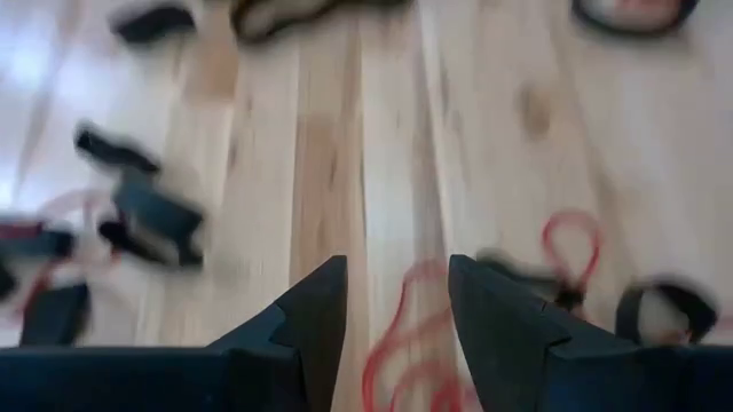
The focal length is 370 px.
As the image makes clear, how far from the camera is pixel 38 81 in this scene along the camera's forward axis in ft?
0.88

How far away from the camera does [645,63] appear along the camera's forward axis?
24.1 cm

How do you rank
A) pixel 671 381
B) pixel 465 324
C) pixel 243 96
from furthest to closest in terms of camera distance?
pixel 243 96
pixel 465 324
pixel 671 381

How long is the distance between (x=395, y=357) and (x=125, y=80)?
0.864ft

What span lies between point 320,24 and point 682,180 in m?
0.25

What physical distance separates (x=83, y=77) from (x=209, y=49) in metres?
0.09

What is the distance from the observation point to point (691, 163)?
21.5 cm

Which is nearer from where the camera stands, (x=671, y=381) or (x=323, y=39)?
(x=671, y=381)

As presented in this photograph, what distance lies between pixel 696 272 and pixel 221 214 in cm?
26.5

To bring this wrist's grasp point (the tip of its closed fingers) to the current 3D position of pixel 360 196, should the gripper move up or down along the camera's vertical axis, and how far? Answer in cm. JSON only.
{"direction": "up", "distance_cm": 2.7}

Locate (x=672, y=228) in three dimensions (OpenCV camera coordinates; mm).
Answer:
(168, 11, 202)

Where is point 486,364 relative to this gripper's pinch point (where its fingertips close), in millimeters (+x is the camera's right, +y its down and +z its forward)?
(16, 15, -29)

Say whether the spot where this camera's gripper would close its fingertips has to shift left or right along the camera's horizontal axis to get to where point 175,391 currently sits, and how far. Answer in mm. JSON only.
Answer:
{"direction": "left", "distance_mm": 29}

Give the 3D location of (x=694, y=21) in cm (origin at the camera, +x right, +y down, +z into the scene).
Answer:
(22.2, -12.8, 25.0)

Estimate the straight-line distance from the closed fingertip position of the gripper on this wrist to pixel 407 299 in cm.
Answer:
9.4

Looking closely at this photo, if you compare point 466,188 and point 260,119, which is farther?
point 260,119

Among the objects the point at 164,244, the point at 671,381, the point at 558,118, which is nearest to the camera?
the point at 671,381

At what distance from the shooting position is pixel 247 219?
0.22m

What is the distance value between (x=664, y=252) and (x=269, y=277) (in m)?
0.22

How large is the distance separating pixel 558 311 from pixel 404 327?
131 mm

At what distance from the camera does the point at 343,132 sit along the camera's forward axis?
23.7 cm

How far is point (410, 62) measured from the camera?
254 mm

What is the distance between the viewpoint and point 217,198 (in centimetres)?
22.6

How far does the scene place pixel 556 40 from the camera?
9.94 inches

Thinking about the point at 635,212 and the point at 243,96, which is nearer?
the point at 635,212

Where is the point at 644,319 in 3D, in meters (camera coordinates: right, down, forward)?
(0.140, 0.056, 0.186)

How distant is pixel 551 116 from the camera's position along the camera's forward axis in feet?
0.76
